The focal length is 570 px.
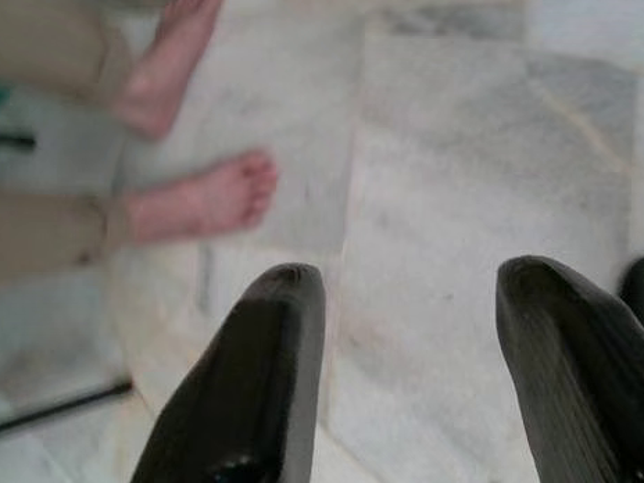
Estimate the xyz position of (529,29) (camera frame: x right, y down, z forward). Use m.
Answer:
(0.238, -0.243, 0.635)

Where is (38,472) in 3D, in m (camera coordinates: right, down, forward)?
(-0.417, 0.341, 0.881)

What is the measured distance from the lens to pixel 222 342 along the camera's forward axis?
73 millimetres

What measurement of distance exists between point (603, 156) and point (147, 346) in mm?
637

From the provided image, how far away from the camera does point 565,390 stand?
0.224 ft

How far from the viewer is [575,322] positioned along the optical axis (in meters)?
0.070

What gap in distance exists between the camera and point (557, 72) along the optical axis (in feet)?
2.033

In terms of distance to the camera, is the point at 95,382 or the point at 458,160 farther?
the point at 95,382

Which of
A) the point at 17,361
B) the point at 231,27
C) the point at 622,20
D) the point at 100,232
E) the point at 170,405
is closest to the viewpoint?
the point at 170,405

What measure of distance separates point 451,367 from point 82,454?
0.559 meters

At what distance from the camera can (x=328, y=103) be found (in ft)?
2.378

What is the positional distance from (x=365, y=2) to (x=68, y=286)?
588 millimetres

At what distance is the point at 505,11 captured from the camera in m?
0.646

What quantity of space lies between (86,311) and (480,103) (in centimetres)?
62.6

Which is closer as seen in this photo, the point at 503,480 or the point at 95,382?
the point at 503,480

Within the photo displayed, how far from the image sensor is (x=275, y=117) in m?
0.753

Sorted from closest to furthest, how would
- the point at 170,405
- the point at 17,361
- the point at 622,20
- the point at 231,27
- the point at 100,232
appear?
the point at 170,405 < the point at 622,20 < the point at 100,232 < the point at 231,27 < the point at 17,361

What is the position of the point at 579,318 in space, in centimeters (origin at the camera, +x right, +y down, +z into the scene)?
(3.3, 1.0, 7.0)

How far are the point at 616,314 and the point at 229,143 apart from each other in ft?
2.426

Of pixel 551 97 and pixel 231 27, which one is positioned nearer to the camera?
pixel 551 97

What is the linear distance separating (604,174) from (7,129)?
2.839ft

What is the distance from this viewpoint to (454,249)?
65.3cm

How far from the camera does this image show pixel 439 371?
0.653m
